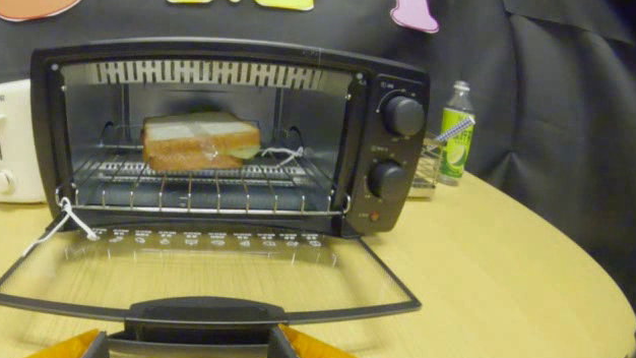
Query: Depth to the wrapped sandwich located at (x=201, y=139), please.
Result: Roughly 270 mm.
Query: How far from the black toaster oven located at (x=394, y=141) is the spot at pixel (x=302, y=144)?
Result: Roughly 149 mm.
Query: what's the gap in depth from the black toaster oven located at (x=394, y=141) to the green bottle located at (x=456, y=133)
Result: Roughly 160 mm.
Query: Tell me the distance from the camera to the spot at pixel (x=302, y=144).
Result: Roughly 416 mm.
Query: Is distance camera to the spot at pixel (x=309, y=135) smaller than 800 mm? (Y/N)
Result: Y.
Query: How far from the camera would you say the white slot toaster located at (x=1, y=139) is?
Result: Roughly 235 mm.
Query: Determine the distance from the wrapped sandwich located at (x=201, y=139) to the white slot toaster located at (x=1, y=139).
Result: Roughly 232 mm.
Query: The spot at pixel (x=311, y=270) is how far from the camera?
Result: Roughly 284 mm.
